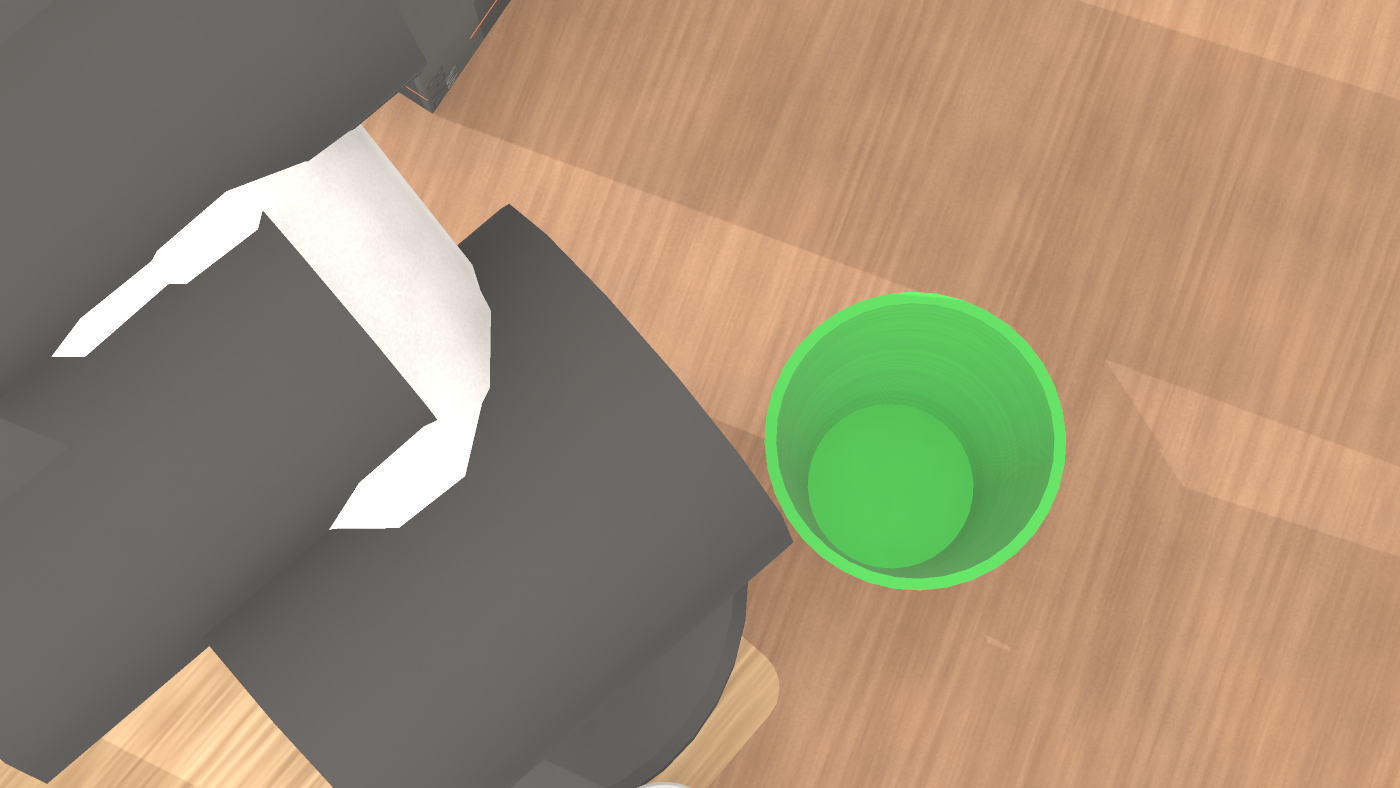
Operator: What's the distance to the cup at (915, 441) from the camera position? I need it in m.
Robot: 0.807
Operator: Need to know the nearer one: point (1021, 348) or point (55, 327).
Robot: point (55, 327)
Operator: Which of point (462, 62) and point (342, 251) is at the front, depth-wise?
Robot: point (342, 251)
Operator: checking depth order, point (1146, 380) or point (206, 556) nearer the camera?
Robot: point (206, 556)
